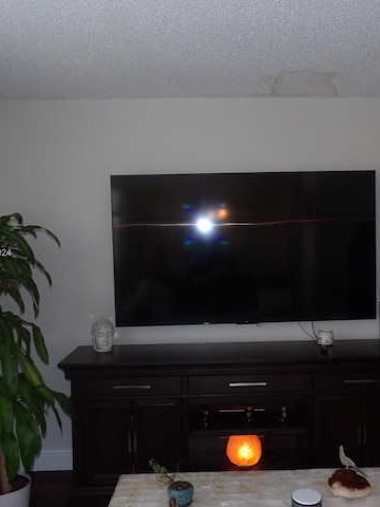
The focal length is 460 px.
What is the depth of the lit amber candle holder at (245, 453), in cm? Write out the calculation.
Endpoints: (225, 451), (261, 451)
Actual size: about 20.9 cm
Size in pixels = 261 - 225 = 36 px
Depth = focal length * actual size / size in pixels = 460 * 20.9 / 36 = 267.1 cm
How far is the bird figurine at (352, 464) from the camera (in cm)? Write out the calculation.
Endpoints: (339, 445), (365, 477)
Actual size: about 17.1 cm
Size in pixels = sqrt((365 - 339)^2 + (477 - 445)^2) = 41 px
Depth = focal length * actual size / size in pixels = 460 * 17.1 / 41 = 191.9 cm
